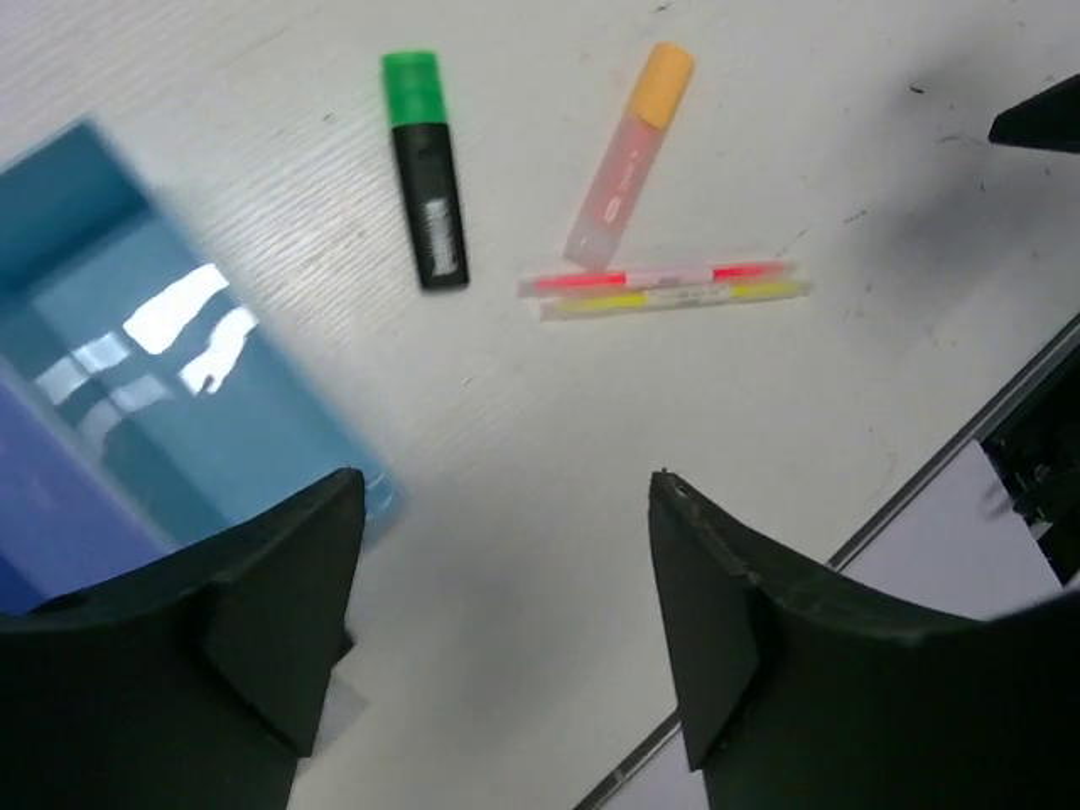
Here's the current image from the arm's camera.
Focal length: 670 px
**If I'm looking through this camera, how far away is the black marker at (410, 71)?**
29.1 centimeters

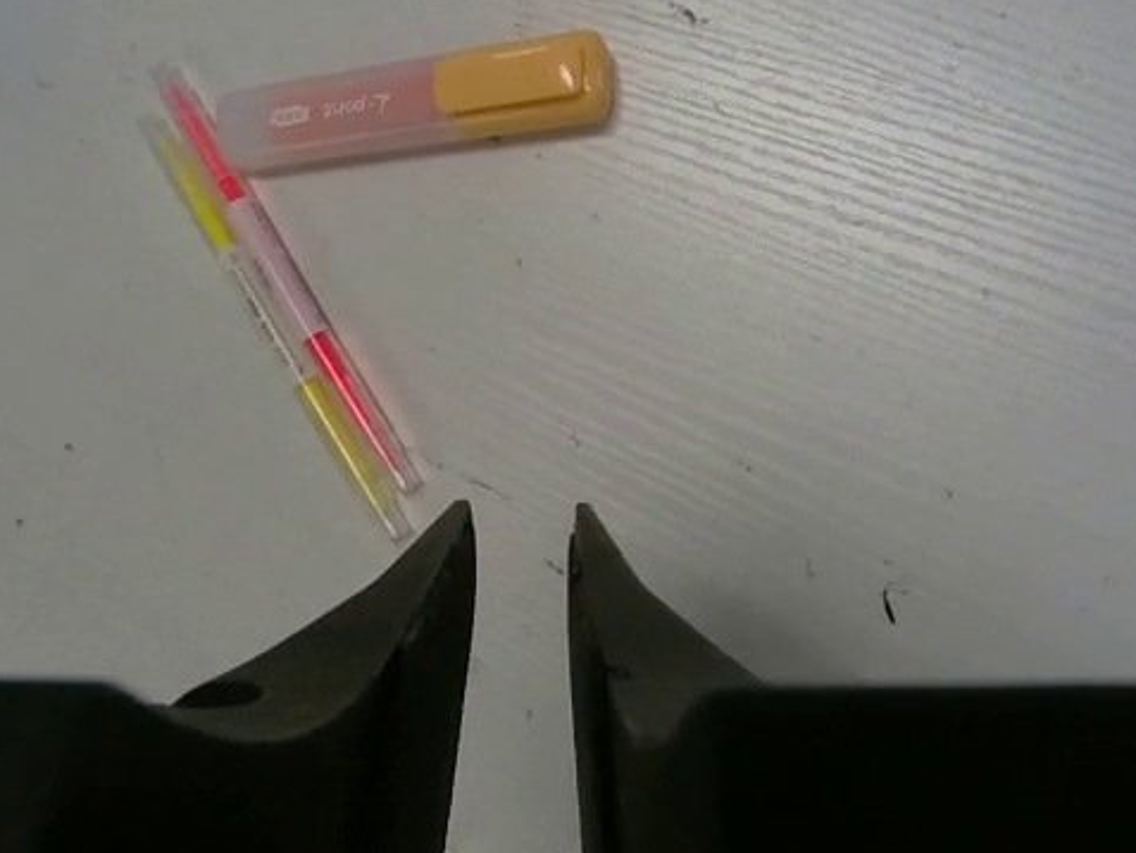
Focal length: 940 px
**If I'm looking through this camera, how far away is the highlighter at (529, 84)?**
24.1 centimeters

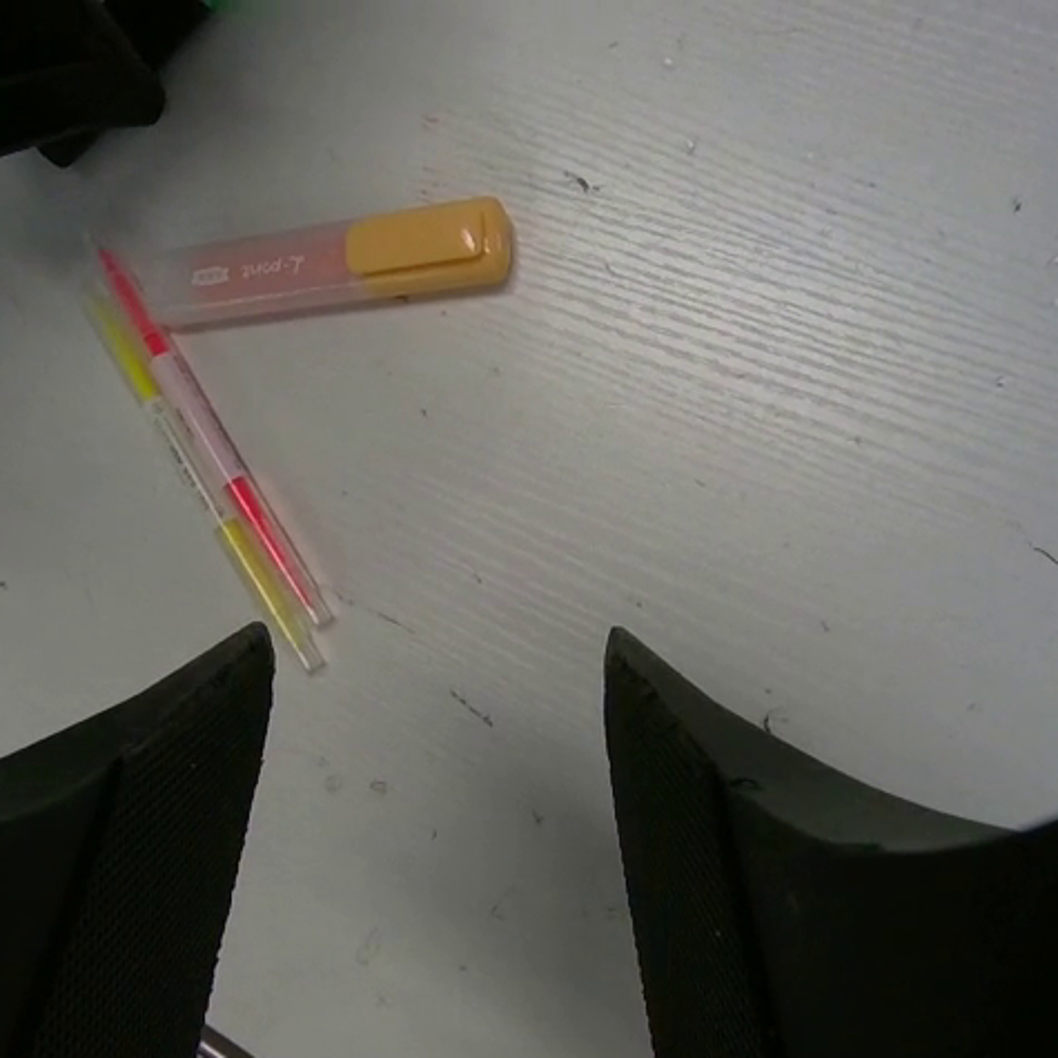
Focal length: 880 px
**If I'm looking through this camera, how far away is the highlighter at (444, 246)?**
24.1 centimeters

